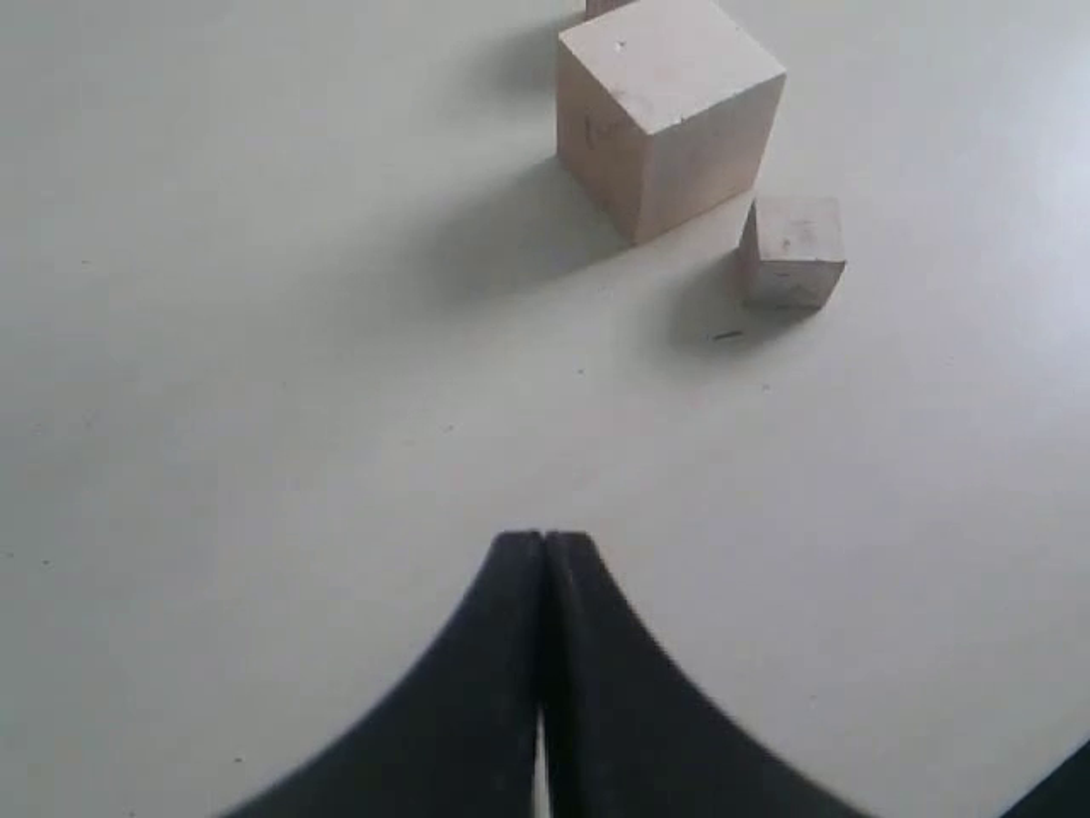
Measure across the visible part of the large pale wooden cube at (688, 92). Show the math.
Real span ≈ 12.1 cm
Edge pixels: (561, 159), (768, 51)
Span in pixels = √((768 - 561)² + (159 - 51)²) = 233 px
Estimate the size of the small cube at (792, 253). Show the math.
Real span ≈ 5.3 cm
Edge pixels: (792, 198), (792, 307)
Span in pixels = 307 - 198 = 109 px
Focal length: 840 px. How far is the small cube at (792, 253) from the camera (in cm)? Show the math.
Depth = focal length × real span / span in pixels = 840 × 5.3 / 109 = 40.8 cm
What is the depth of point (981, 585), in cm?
35.4
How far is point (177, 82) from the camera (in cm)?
51.3
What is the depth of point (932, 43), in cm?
52.0
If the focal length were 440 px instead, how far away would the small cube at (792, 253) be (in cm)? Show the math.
Depth = focal length × real span / span in pixels = 440 × 5.3 / 109 = 21.4 cm
